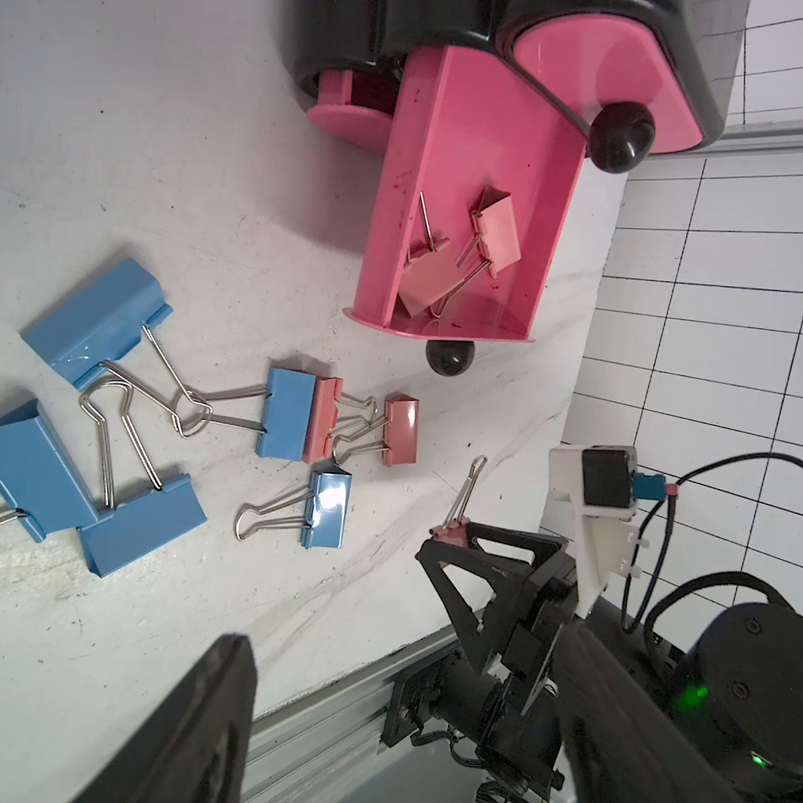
From the jaws, how far left or right is the black knob seen at (625, 124), in inches? Positive means right.
4.4
Hey, is the pink clip seen at (327, 396) within 6 inches of your fingertips right now? Answer yes or no.
no
up/down in my cam frame to face the black knob seen at (625, 124)
up
Project the fingertip-to-black knob seen at (625, 124) vector onto the approach axis: how long is it, in inches?
7.4
